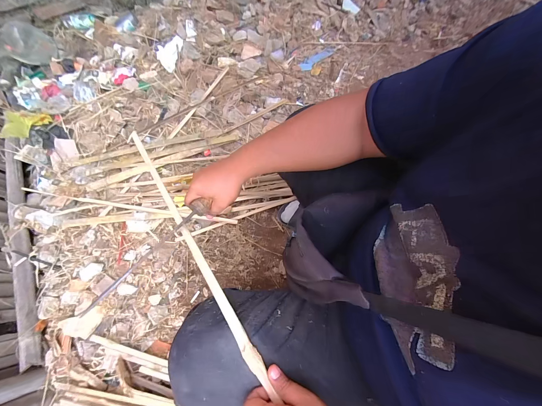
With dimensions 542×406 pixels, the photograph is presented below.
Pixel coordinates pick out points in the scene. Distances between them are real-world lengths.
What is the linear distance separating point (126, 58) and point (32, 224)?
803 millimetres

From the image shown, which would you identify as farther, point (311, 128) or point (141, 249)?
point (141, 249)

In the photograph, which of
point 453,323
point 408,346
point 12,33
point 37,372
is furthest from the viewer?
point 12,33

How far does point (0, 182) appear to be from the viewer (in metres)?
0.855

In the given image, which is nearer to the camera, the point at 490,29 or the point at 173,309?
the point at 490,29

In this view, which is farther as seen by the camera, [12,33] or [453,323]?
[12,33]

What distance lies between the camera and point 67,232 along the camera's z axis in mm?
811

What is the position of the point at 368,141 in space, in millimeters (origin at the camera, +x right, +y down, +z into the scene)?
(147, -93, 361)

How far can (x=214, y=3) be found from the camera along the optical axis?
1173 mm

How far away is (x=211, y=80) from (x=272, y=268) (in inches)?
31.64

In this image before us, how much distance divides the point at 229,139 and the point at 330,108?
0.613 meters

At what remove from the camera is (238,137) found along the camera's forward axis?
925 mm

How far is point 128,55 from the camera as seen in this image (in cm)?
109.8

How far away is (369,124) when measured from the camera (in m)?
0.343

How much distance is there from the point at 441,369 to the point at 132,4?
5.623 feet

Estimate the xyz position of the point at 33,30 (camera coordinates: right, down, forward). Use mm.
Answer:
(-1048, -759, 1058)

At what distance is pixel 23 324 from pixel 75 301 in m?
0.120

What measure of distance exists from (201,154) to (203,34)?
2.049ft

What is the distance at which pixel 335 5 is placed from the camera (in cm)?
107.0

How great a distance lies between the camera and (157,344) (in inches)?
27.46

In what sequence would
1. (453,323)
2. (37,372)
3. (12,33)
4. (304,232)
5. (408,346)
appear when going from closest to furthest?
(453,323) < (408,346) < (304,232) < (37,372) < (12,33)

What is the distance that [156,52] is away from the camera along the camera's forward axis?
3.523 feet

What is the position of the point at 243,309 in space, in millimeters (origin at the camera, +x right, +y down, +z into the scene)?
(-44, 171, 387)
